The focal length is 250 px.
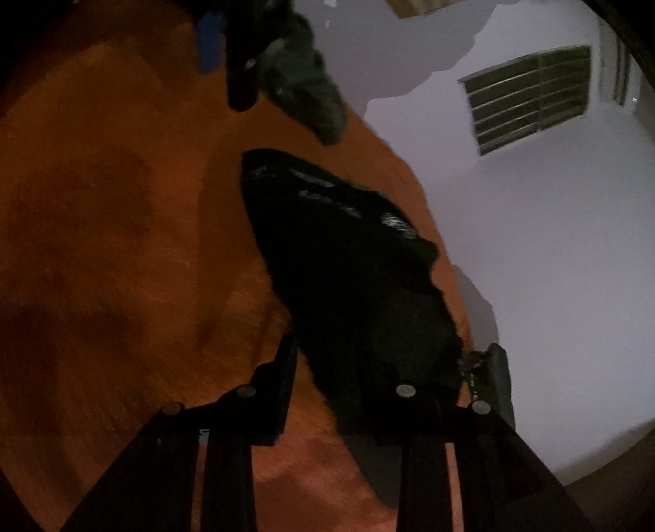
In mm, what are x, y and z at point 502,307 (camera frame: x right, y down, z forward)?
(833, 148, 1002)

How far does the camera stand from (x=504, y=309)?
3.254 feet

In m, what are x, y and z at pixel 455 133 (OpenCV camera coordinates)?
(0.566, -0.646, 0.897)

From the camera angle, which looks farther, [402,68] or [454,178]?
[454,178]

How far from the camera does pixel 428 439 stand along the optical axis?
0.192 feet

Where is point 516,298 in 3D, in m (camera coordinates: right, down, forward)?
(0.899, 0.108, 0.963)

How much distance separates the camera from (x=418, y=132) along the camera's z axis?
0.88 metres

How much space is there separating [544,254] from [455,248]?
494 mm

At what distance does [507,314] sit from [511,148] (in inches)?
36.34

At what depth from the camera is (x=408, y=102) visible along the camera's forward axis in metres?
0.74

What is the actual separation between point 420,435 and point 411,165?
1206 millimetres

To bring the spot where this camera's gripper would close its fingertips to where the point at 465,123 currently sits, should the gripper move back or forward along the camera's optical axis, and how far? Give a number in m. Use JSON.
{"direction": "forward", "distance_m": 0.716}

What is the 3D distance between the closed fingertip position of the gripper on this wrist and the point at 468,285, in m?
1.20

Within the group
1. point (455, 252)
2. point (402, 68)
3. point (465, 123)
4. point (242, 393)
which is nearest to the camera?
point (242, 393)

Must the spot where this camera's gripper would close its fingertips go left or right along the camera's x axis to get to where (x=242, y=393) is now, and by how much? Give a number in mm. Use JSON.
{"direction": "left", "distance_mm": 33}

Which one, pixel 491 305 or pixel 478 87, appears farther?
pixel 491 305

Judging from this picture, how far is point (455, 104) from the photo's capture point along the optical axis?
0.75 meters

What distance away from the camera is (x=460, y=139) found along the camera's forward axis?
3.065 feet

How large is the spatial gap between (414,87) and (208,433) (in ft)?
3.34

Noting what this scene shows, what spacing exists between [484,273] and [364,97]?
960mm

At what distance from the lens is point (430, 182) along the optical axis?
1.19 m

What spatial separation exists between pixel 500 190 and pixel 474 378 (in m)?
1.01

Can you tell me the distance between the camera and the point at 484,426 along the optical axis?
60 mm

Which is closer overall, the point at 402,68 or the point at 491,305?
the point at 402,68

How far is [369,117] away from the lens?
2.575 ft

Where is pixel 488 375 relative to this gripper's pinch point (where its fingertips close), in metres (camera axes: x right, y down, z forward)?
(0.448, 0.244, 0.440)

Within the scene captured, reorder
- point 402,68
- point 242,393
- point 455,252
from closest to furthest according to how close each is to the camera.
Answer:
point 242,393 → point 402,68 → point 455,252
